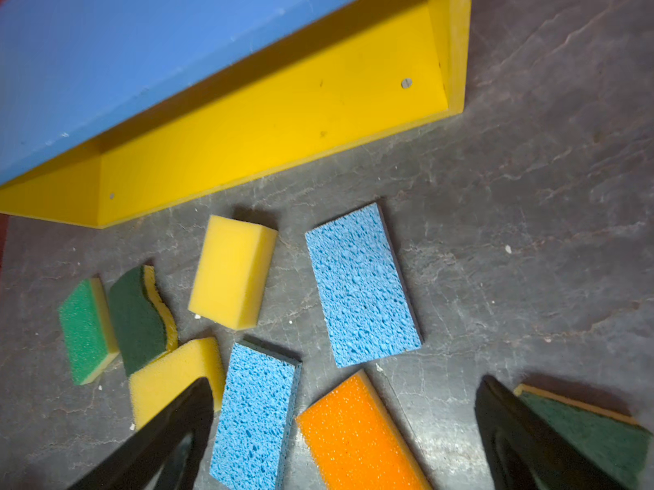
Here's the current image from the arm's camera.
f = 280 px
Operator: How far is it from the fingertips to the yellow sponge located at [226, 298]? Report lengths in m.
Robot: 0.212 meters
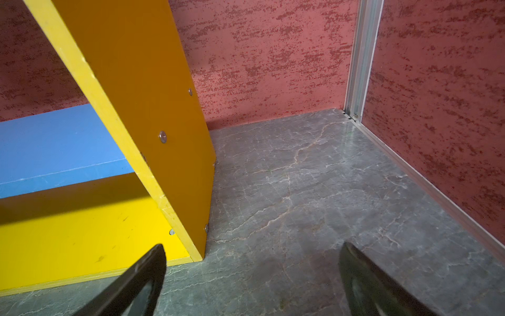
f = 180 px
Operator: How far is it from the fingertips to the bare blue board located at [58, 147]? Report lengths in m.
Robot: 0.198 meters
